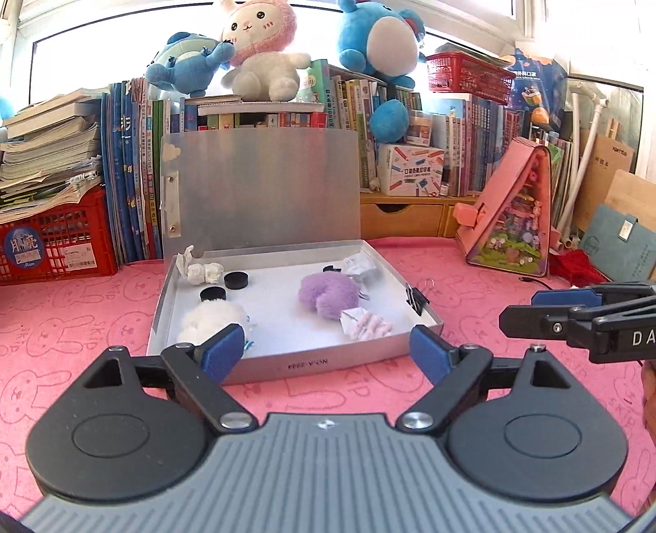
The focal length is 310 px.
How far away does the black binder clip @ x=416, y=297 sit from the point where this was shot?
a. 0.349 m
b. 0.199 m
a
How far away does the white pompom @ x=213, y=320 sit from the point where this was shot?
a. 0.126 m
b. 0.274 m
b
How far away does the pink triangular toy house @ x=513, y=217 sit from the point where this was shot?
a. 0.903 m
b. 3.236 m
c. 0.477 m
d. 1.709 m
c
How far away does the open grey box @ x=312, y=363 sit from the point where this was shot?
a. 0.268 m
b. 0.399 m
a
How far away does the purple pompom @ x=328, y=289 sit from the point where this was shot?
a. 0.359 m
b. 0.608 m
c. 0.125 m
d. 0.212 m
a
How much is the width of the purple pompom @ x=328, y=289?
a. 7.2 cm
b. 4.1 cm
a
